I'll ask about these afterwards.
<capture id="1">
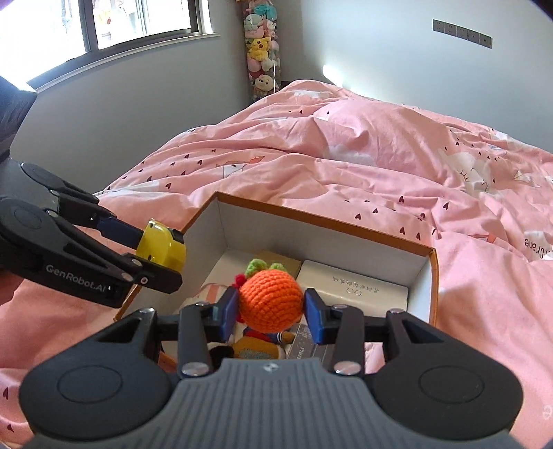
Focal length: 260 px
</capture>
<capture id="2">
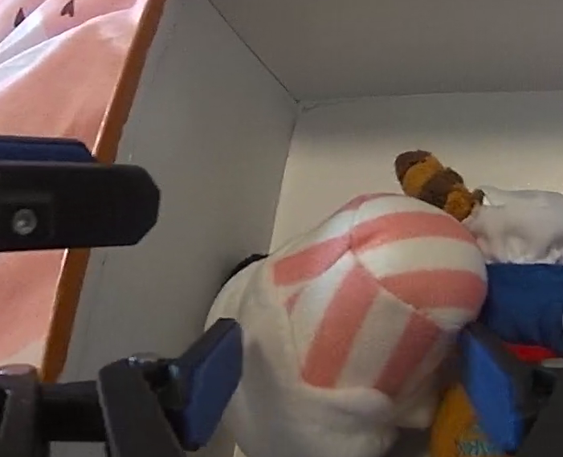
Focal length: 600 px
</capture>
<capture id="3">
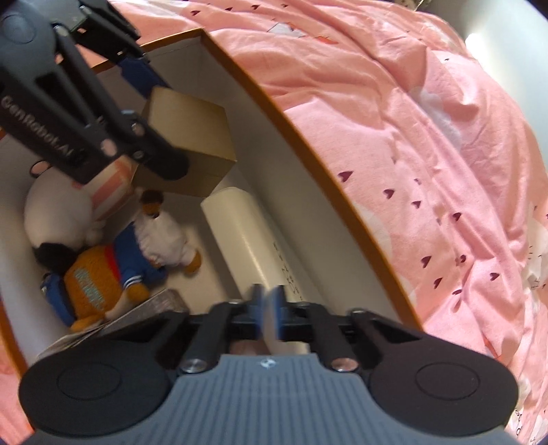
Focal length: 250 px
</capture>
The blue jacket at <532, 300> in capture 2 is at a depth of 159 millimeters.
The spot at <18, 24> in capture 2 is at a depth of 397 millimeters.
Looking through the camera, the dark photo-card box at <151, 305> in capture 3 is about 153 millimeters away.
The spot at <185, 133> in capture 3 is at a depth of 137 millimeters.
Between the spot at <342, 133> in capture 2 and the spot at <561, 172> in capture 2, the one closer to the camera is the spot at <561, 172> in capture 2.
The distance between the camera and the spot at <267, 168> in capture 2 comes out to 273 millimeters.
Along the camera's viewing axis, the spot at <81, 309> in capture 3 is 144 millimeters out.
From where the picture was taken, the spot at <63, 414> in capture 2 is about 89 millimeters away.
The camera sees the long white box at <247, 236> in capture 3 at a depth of 150 millimeters.
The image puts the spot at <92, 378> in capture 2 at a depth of 179 millimeters.
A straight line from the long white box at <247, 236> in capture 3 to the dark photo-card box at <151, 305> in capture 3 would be 80 millimeters long.
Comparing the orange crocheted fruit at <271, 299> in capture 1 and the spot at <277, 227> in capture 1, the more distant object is the spot at <277, 227> in capture 1.
